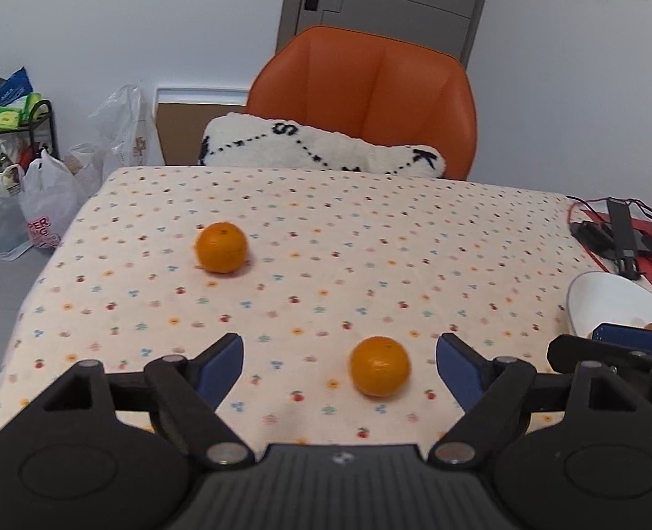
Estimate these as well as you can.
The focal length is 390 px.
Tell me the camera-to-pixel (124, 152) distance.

50.2 inches, roughly.

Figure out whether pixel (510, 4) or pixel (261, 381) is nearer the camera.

Closer: pixel (261, 381)

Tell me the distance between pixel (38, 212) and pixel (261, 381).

I'd say 51.9 inches.

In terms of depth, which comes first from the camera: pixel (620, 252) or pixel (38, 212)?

Pixel (620, 252) sits closer.

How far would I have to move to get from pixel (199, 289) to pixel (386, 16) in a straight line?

Approximately 61.8 inches.

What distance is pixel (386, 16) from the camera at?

Maybe 54.6 inches.

